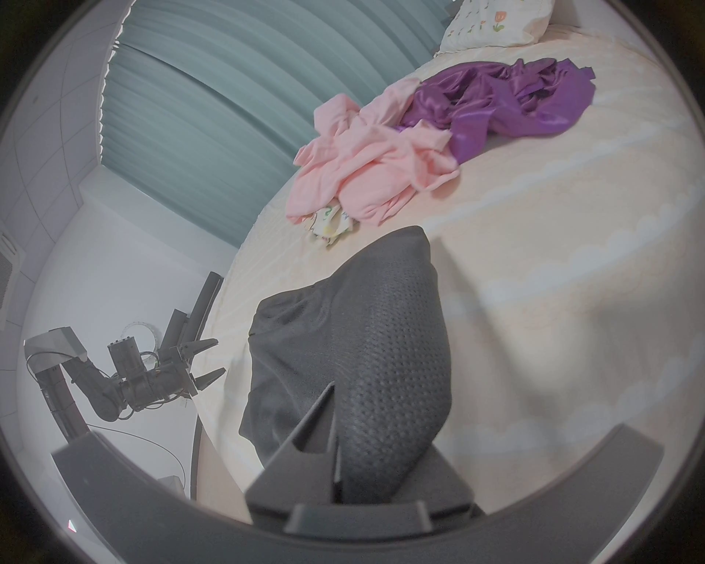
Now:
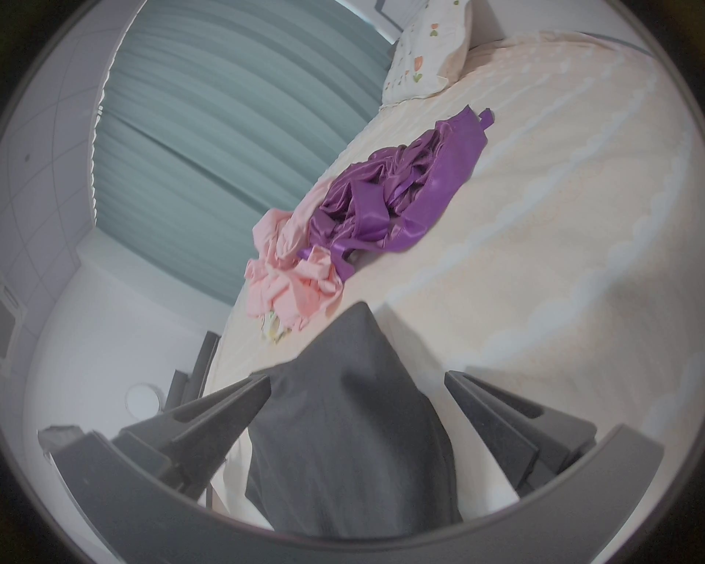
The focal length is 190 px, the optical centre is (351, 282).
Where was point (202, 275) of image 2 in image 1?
[210, 213]
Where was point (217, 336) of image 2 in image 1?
[220, 277]
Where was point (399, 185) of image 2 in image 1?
[527, 86]
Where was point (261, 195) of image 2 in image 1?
[285, 130]
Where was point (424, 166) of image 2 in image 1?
[549, 81]
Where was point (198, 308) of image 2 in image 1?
[203, 248]
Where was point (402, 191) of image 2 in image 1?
[529, 92]
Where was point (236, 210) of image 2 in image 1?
[256, 144]
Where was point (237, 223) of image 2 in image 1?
[255, 158]
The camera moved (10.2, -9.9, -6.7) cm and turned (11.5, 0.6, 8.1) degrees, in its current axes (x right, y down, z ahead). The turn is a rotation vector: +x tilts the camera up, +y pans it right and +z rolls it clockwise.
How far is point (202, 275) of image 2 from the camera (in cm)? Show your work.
Match in image 1: (210, 213)
Lens distortion: too large to triangulate
Estimated depth: about 206.8 cm
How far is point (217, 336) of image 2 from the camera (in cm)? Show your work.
Match in image 1: (220, 277)
Lens distortion: too large to triangulate
Estimated depth: about 220.3 cm
